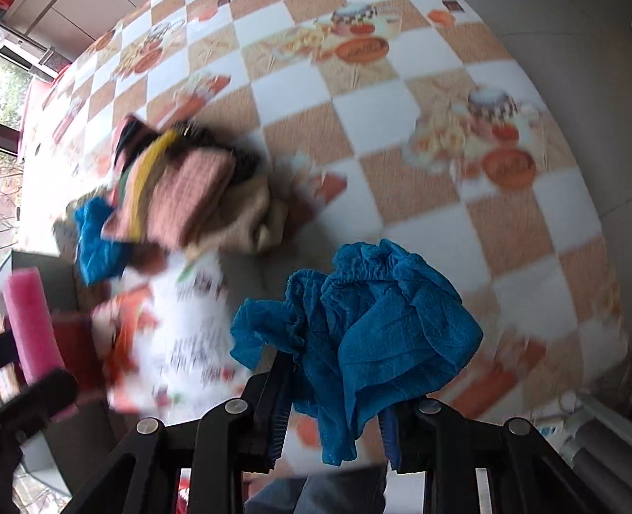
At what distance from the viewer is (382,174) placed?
220 millimetres

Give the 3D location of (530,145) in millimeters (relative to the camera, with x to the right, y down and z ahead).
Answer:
(179, -99, 193)

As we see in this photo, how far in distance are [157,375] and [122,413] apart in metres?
0.168

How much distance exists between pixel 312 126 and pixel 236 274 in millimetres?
140

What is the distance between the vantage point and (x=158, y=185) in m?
0.197

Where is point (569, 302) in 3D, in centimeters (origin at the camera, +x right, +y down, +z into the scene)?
(20.1, 3.4, 17.3)

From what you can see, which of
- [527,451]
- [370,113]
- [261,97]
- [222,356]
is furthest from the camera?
[261,97]

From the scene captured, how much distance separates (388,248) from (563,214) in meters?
0.197

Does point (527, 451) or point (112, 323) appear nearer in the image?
point (527, 451)

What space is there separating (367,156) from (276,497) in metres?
0.577

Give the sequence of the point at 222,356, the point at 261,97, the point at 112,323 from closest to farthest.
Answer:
the point at 222,356, the point at 112,323, the point at 261,97

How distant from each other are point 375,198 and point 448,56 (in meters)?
0.167

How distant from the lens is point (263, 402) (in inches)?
3.19

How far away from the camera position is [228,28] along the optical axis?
10.85 inches

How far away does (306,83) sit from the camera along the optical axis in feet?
0.798

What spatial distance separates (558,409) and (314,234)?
25.6 cm

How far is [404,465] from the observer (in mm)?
61

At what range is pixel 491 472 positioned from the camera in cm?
5.5

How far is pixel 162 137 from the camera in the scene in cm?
20.2

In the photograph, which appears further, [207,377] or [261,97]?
[261,97]

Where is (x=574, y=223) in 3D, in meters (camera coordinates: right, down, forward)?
(0.213, -0.032, 0.179)

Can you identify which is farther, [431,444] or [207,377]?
[207,377]

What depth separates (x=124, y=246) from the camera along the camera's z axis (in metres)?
0.229
